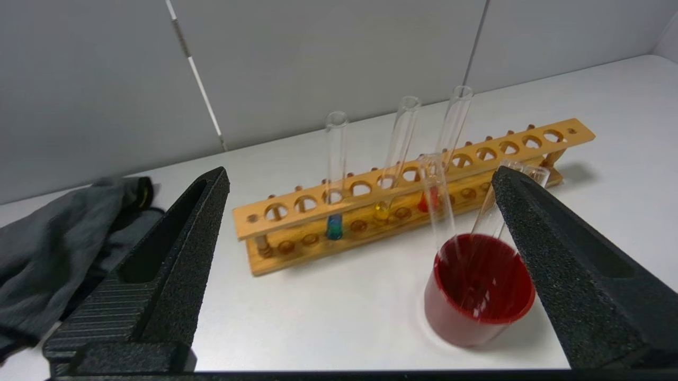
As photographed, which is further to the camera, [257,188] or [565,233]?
[257,188]

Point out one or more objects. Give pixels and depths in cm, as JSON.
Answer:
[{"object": "wooden rack", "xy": [297, 211], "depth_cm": 33.8}, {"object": "grey cloth", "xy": [58, 233], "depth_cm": 36.4}, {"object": "yellow-liquid tube", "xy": [382, 210], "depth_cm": 39.7}]

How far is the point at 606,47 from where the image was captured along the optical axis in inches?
23.33

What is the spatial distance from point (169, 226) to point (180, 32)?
1.234ft

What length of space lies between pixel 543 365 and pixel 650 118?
45.1 centimetres

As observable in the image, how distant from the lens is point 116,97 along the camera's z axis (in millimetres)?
423

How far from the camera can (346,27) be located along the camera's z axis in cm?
43.7

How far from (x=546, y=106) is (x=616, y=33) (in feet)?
0.60

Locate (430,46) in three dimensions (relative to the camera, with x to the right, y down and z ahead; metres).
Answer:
(0.138, -0.204, 0.492)

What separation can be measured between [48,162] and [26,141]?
39mm

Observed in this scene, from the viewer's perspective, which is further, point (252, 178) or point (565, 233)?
point (252, 178)

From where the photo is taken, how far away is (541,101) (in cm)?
56.3

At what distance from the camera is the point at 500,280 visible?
0.31 meters

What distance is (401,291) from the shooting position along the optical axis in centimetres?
37.0

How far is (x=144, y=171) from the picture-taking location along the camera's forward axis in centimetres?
51.6

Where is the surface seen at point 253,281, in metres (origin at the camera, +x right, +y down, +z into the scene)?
(-0.093, 0.106, 0.385)

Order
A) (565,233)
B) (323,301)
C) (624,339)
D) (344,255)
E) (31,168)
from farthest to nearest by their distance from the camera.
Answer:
(31,168) → (344,255) → (323,301) → (565,233) → (624,339)

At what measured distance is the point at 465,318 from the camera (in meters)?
0.27
